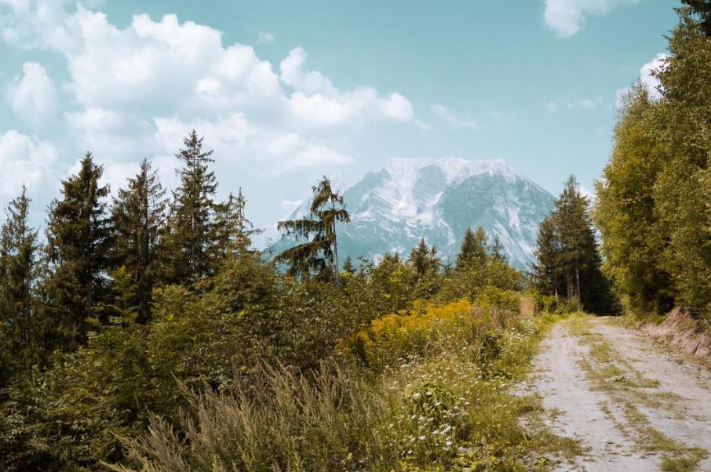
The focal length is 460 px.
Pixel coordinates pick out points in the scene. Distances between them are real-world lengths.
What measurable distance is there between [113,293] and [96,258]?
256 centimetres

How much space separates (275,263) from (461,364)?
4.73 m

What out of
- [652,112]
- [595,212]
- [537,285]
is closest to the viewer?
[652,112]

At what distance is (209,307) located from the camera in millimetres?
8959

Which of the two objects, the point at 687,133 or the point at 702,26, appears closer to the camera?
the point at 687,133

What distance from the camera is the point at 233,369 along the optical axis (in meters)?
7.77

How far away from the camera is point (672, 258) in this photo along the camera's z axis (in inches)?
722

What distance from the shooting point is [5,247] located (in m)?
26.4

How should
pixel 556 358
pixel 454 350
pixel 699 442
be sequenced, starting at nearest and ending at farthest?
pixel 699 442 < pixel 454 350 < pixel 556 358

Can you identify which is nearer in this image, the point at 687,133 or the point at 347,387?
the point at 347,387

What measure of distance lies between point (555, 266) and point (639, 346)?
38.9 m

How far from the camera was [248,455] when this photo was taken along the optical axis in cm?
537

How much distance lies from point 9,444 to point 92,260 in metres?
16.6

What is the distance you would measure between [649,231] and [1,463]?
24115 mm

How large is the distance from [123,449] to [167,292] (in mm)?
3161

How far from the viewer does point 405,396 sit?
706 centimetres

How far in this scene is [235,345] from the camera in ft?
28.0

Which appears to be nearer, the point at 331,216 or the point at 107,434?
the point at 107,434

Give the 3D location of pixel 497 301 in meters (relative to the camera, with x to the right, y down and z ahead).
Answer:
(6.36, 2.96, 21.57)

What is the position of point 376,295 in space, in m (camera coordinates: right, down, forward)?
(0.51, 1.65, 12.77)

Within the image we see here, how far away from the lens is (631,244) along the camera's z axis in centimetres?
2339

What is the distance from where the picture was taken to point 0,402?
9427 mm

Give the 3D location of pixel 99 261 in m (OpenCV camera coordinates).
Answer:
(-13.64, 1.35, 23.00)
